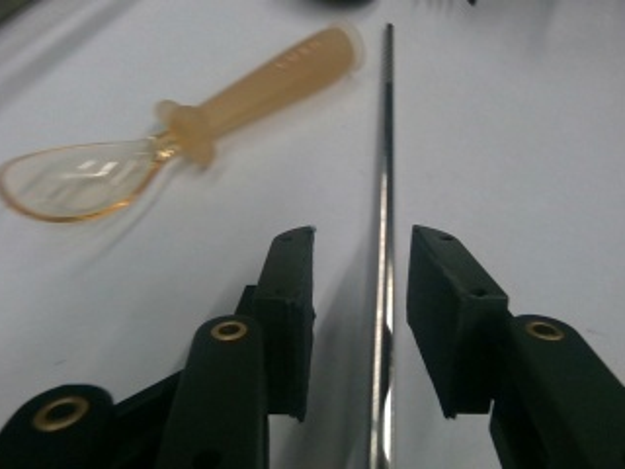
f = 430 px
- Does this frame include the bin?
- no
- What distance separates the spot at pixel (262, 233) from the camera in millimetres?
- 132 millimeters
- Looking at this photo, what's the depth of the white table at (543, 147) in millimetres?
- 161 millimeters
